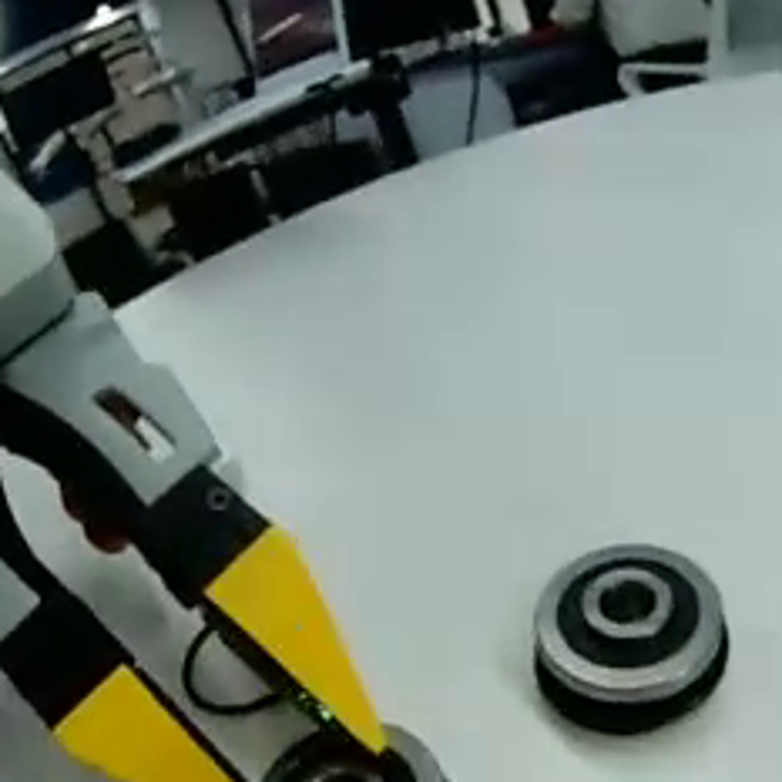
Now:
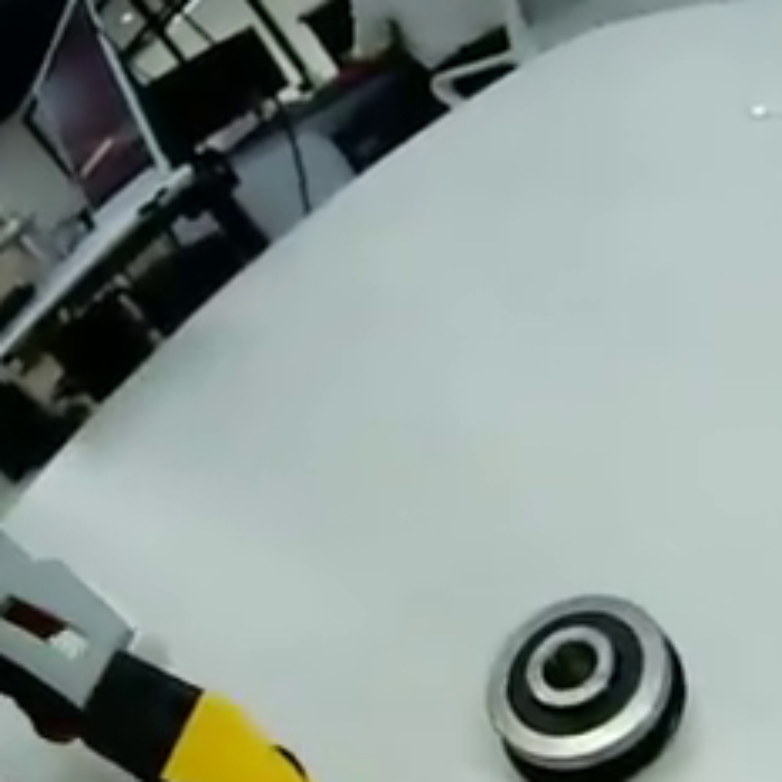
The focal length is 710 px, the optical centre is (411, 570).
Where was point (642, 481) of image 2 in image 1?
[734, 471]
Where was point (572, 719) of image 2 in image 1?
[614, 653]
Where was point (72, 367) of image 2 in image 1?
[182, 222]
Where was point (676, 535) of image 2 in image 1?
[753, 527]
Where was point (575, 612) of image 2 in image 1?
[642, 558]
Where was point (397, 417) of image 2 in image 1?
[512, 344]
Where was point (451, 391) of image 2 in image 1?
[572, 337]
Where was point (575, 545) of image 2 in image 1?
[655, 506]
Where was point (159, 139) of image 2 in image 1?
[347, 29]
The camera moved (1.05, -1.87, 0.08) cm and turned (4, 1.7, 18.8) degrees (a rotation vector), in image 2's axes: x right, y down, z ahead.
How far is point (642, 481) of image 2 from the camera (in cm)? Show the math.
In image 1: (734, 471)
Lens distortion: too large to triangulate
Depth by eye ≈ 19.9 cm
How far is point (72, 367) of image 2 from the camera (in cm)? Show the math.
In image 1: (182, 222)
Lens distortion: too large to triangulate
Depth by eye ≈ 331.6 cm
